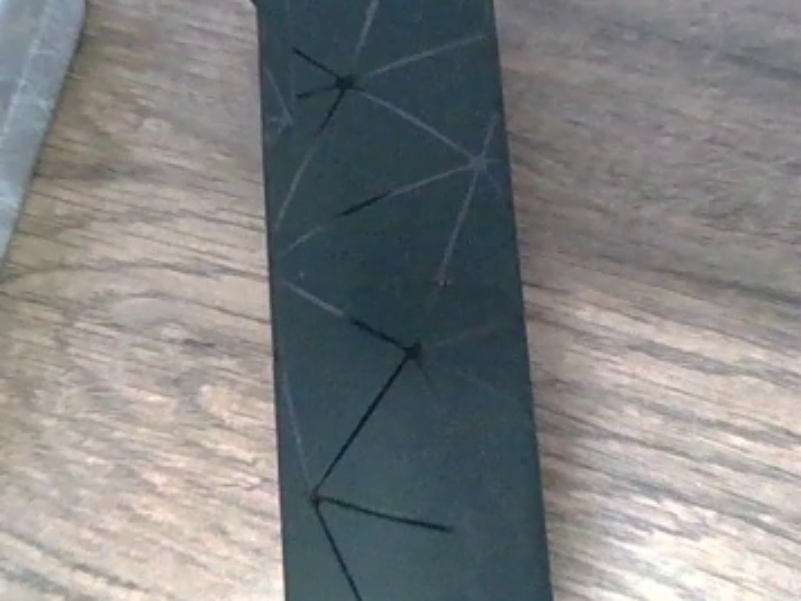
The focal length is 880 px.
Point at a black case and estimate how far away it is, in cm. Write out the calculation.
Position in the image: (413, 516)
Endpoints: (275, 328), (521, 307)
Size in pixels = sqrt((521 - 275)**2 + (328 - 307)**2) = 247 px
Real size ~ 4.9 cm
Depth = focal length * real size / size in pixels = 880 * 4.9 / 247 = 17.5 cm
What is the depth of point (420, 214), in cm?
17.2
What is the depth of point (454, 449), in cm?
16.9
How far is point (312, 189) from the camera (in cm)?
17.5
